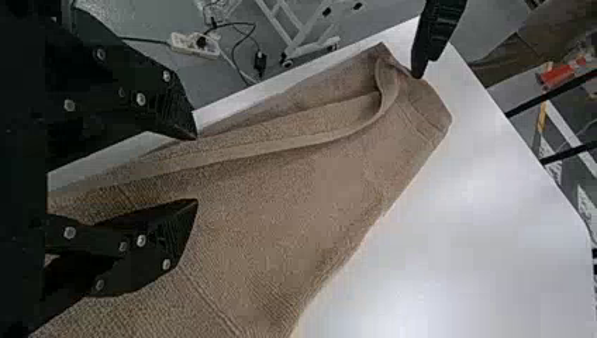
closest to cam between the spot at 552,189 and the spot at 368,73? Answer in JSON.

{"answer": "spot at 368,73"}

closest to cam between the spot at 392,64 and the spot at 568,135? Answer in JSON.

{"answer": "spot at 392,64"}

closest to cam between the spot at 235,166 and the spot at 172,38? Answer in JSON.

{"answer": "spot at 235,166"}

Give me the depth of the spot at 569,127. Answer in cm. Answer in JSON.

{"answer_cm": 402.1}

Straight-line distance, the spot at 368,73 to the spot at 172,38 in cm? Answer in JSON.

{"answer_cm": 105.9}

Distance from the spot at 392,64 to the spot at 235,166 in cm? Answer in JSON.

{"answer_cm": 28.8}

